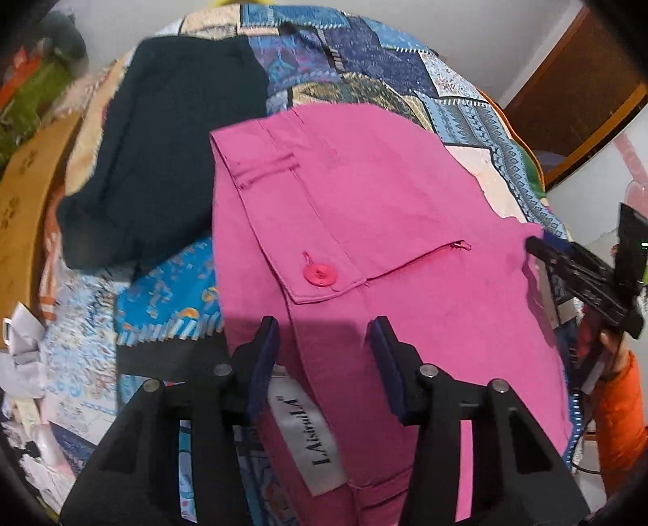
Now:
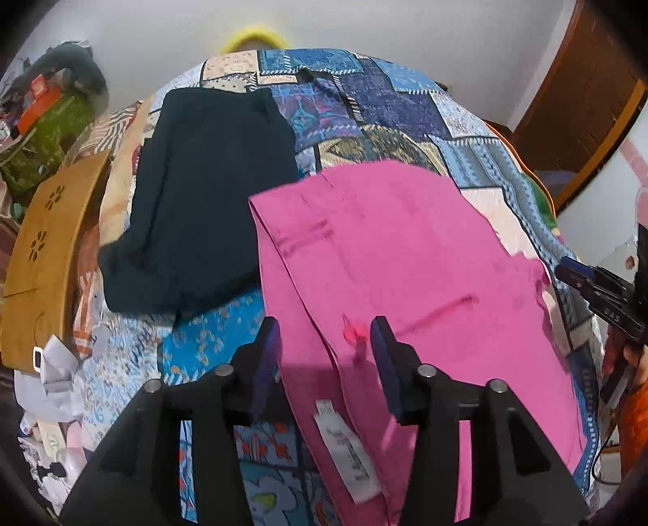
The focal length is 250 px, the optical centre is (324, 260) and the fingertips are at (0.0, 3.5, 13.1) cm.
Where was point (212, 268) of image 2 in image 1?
[167, 211]
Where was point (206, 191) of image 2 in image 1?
[169, 134]
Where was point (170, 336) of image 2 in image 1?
[126, 290]
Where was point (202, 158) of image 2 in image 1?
[168, 102]
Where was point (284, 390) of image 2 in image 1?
[225, 342]
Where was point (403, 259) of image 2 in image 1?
[381, 202]
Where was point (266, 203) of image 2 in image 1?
[228, 137]
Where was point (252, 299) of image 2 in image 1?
[206, 243]
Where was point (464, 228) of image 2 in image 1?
[448, 180]
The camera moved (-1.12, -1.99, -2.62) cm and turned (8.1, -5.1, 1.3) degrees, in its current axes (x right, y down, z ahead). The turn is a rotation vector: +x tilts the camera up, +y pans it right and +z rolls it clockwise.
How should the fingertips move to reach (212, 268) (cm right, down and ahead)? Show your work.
In image 1: (167, 211)
Lens distortion: too large to triangulate
Estimated depth ≈ 21.9 cm
Right of the camera ≈ -10.6 cm
Down from the camera ≈ 0.7 cm
From the fingertips = (right, down, depth) − fingertips = (-10.6, 0.7, 21.9) − (0.0, 3.5, 13.1) = (-10.6, -2.8, 8.8) cm
If I closed now, would that point be between the fingertips? no
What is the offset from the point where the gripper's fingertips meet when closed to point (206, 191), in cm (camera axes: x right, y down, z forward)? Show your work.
In image 1: (169, 134)
Lens distortion: too large to triangulate
Estimated depth ≈ 24.7 cm
Right of the camera ≈ -13.2 cm
Down from the camera ≈ -7.7 cm
From the fingertips = (right, down, depth) − fingertips = (-13.2, -7.7, 24.7) − (0.0, 3.5, 13.1) = (-13.2, -11.2, 11.6) cm
If I closed now, would that point be between the fingertips? no
